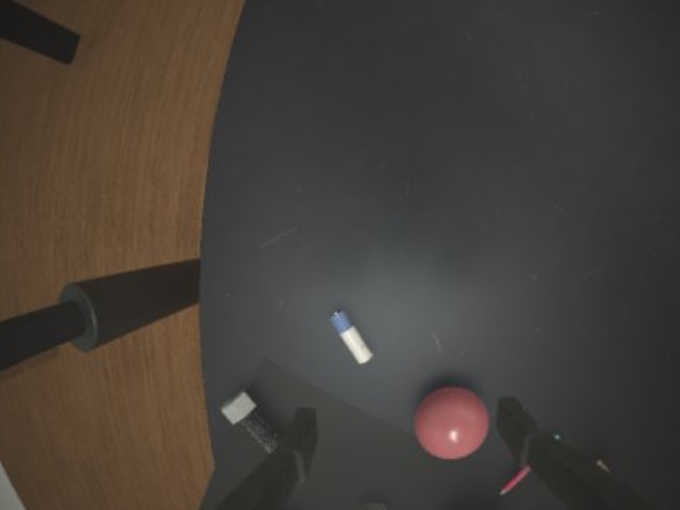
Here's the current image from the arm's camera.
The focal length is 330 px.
What's the range from the camera to the battery seen at <351, 337>? Answer: 28.4 centimeters
What distance separates the ball seen at <451, 422> from the camera? Answer: 23.0 centimeters
Is the separation between the pen seen at <517, 478> and the camera under 58 centimeters? Answer: yes
Work out whether the spot at <388, 414> or the spot at <183, 493> is the more distant one. Answer: the spot at <183, 493>
Quick check: how far is the spot at <215, 205> from the battery seen at <351, 337>? Answer: 18.0 centimeters
